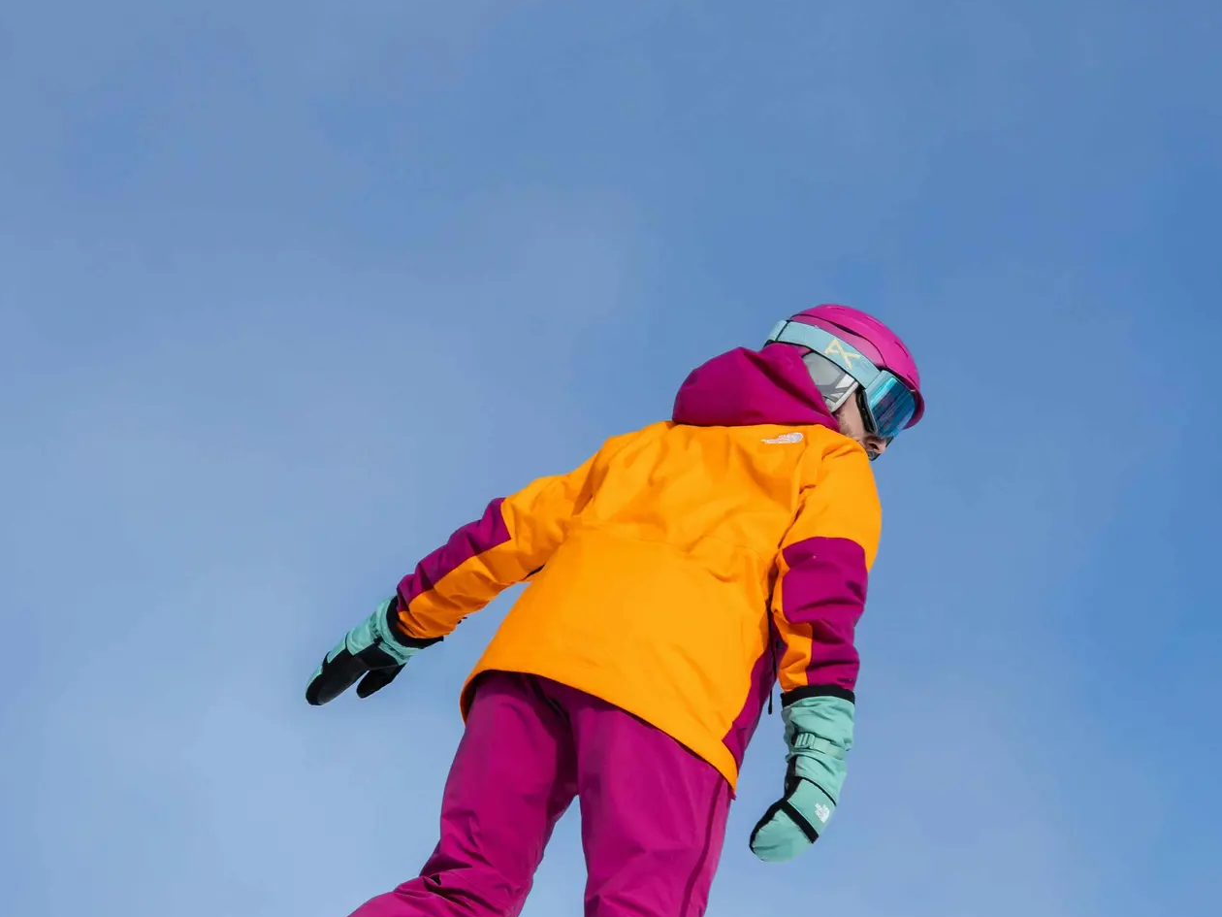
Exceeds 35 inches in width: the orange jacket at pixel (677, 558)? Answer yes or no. no
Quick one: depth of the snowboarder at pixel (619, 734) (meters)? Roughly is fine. 2.95 meters
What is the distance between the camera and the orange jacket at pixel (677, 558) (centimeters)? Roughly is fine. 310 centimeters
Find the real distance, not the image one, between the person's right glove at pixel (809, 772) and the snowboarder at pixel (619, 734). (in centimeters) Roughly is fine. 35 centimeters
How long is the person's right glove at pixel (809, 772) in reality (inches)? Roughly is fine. 11 inches
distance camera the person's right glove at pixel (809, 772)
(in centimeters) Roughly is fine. 311 centimeters
